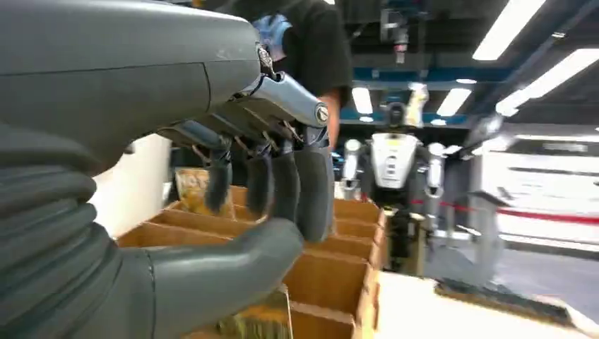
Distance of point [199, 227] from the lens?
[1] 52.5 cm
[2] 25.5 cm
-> 2
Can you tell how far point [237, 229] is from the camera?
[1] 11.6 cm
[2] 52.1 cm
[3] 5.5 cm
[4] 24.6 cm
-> 4
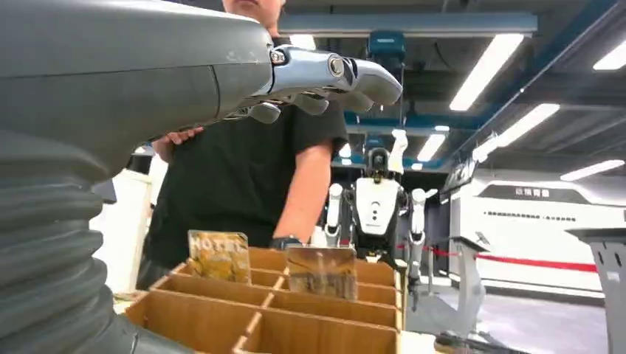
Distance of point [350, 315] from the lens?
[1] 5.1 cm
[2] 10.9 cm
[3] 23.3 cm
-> 3
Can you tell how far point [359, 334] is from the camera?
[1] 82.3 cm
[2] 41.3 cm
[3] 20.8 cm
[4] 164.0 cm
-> 3
